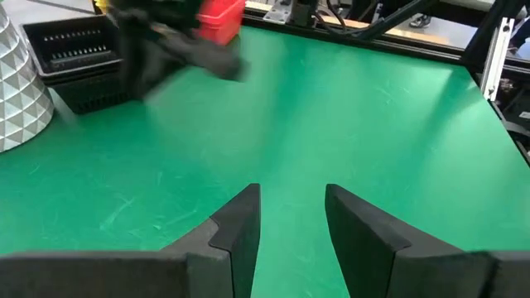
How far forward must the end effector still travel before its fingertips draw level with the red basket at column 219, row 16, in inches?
Roughly 14.5 inches.

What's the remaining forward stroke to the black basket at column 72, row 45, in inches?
Roughly 12.8 inches.

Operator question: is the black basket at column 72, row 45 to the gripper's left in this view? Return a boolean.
True

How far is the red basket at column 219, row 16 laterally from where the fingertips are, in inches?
Left: 3.4 inches.

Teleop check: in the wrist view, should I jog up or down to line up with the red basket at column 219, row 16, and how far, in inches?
Up: 4.4 inches.

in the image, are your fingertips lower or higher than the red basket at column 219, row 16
Lower.

